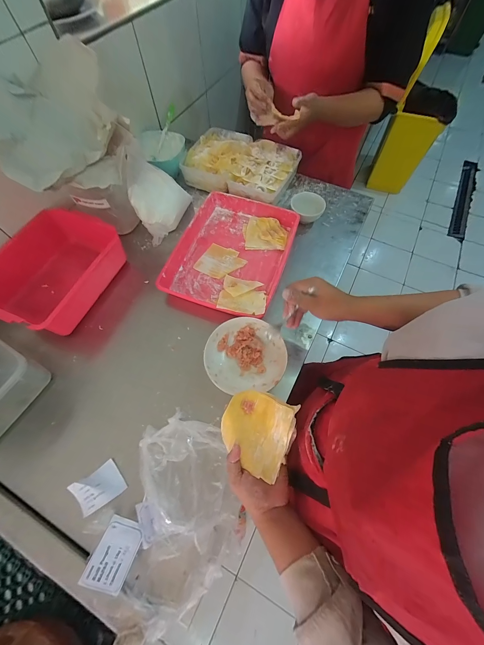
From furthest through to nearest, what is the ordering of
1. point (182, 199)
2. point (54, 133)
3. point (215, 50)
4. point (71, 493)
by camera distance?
point (215, 50), point (182, 199), point (54, 133), point (71, 493)

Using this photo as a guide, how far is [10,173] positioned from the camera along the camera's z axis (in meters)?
0.455

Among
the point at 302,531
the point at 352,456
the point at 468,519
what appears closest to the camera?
the point at 468,519

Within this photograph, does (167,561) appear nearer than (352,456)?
No

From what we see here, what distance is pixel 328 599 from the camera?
0.287 meters

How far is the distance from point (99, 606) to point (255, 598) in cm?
97.4

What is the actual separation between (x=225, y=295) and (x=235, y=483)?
1.288 ft

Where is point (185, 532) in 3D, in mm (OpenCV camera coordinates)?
(-92, 338, 399)

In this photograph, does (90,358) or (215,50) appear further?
(215,50)

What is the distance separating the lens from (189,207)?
768 millimetres

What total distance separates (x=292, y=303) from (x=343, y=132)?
66.6cm

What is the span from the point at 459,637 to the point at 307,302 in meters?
0.354

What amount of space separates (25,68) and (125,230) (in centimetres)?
35.0

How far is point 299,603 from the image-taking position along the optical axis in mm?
292

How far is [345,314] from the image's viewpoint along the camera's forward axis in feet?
1.372

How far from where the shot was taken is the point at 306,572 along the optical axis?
12.14 inches

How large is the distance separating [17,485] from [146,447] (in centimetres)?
24.5

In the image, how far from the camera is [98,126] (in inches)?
22.00

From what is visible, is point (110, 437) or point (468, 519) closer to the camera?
point (468, 519)

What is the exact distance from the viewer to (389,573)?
156 millimetres

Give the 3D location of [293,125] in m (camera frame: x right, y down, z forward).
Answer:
(0.137, -0.522, 0.655)

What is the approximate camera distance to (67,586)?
384 mm

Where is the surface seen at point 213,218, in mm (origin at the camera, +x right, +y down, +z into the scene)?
(-85, -312, 742)
